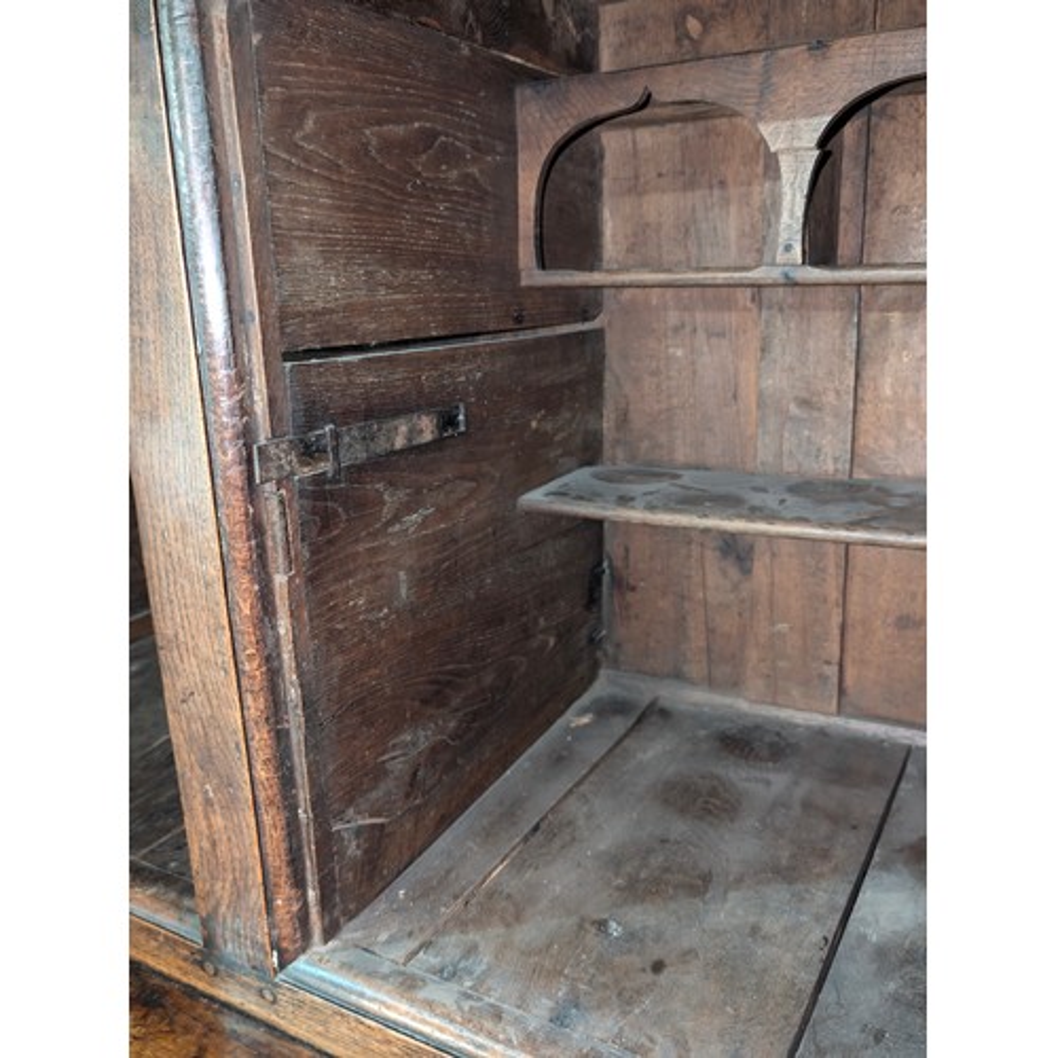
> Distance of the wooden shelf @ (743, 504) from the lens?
1.218 metres.
